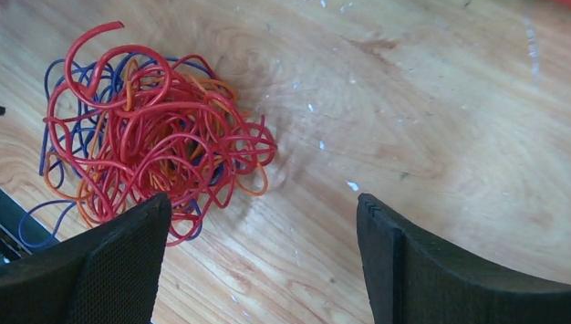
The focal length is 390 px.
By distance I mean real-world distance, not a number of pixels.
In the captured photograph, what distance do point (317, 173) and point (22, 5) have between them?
23.7cm

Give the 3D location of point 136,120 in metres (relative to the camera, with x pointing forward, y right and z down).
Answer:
(0.185, -0.071, -0.020)

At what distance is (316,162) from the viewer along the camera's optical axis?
207 millimetres

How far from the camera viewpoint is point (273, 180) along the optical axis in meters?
0.214

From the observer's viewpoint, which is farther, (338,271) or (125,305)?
(338,271)

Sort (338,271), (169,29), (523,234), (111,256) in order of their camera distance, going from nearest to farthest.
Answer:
(111,256)
(523,234)
(338,271)
(169,29)

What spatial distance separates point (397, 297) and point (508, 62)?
136 mm

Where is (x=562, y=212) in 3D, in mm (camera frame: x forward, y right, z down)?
(176, 124, 22)

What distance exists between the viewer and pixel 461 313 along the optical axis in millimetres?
66

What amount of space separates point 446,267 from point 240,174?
151 millimetres

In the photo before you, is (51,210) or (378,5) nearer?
(378,5)

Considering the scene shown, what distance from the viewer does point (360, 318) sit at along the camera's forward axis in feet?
0.664

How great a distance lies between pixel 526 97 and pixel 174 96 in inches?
6.49

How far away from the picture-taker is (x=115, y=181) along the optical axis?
201mm

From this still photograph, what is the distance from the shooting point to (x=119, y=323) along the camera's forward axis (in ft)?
0.335

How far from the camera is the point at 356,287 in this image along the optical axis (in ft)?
0.665

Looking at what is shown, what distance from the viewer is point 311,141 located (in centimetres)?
20.8

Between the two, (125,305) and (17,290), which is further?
(125,305)

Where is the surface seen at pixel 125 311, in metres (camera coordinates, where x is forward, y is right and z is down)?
(0.105, -0.043, 0.040)

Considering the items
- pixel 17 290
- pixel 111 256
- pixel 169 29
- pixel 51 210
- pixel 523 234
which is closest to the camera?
pixel 17 290

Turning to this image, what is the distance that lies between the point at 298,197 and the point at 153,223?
9.7cm

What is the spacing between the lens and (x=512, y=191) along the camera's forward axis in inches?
7.13
